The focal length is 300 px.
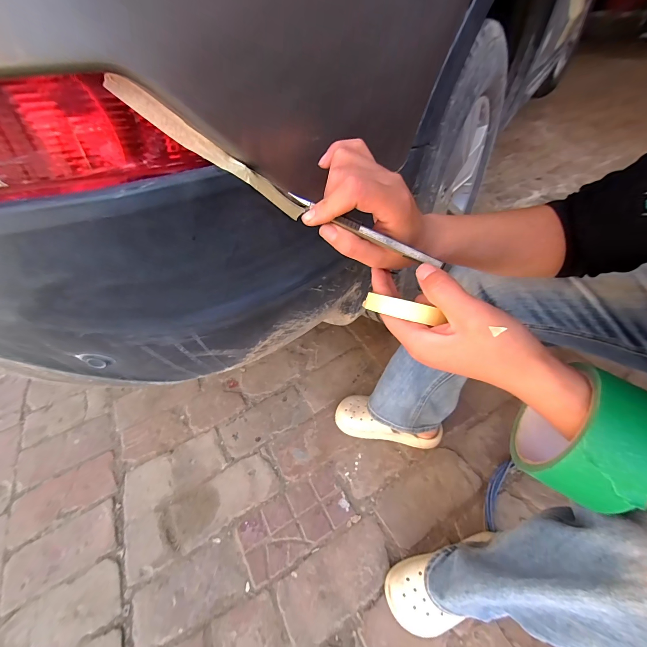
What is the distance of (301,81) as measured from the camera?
22.4 cm

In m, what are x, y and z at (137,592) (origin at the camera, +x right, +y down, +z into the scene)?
(-0.361, 0.523, 0.587)

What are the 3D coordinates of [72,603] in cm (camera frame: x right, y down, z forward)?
(-48.9, 54.5, 58.7)

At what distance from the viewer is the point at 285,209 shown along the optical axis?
276 mm

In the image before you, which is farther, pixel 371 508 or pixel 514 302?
pixel 371 508

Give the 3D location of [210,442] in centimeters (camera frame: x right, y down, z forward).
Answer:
(-28.3, 29.9, 75.7)

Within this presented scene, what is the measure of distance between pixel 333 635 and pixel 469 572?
0.301 m

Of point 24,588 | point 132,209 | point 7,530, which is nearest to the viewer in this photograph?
point 132,209

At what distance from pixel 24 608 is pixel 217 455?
0.424m

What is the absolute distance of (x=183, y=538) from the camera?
0.637 metres

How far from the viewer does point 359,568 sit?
0.583 m

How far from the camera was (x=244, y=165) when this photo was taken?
23.4 centimetres

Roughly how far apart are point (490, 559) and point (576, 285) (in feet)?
1.274

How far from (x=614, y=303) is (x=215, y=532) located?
801 mm

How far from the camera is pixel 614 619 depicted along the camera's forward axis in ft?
0.789

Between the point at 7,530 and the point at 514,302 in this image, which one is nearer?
the point at 514,302

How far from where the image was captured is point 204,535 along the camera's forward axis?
63.7 centimetres

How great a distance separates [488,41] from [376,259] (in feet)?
1.827

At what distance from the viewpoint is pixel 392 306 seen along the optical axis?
9.60 inches

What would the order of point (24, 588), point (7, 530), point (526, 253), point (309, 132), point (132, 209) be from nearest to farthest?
1. point (132, 209)
2. point (309, 132)
3. point (526, 253)
4. point (24, 588)
5. point (7, 530)

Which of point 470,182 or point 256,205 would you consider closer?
point 256,205

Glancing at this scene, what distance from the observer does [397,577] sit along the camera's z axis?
1.780 ft

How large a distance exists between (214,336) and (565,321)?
17.57 inches
